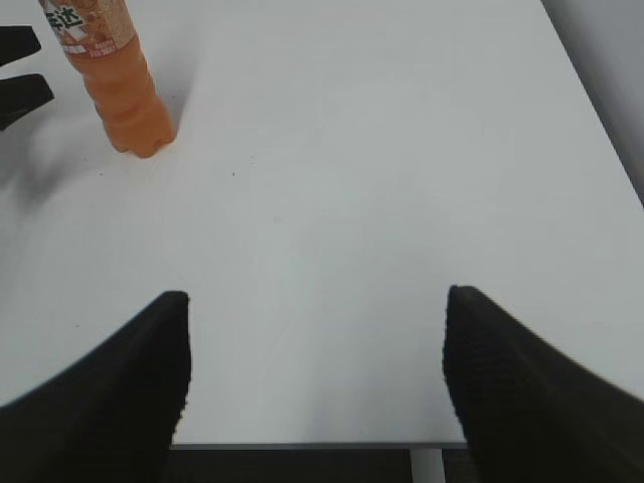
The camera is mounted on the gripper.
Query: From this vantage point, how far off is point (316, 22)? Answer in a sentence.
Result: Its depth is about 623 millimetres.
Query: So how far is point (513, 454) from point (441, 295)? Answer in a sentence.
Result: My estimate is 312 millimetres.
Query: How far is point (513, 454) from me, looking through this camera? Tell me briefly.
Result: Maybe 85 millimetres.
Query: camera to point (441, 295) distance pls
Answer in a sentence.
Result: It's roughly 390 millimetres from the lens.
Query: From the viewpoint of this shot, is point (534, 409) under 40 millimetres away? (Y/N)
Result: N.
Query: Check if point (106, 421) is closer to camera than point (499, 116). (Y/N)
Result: Y.
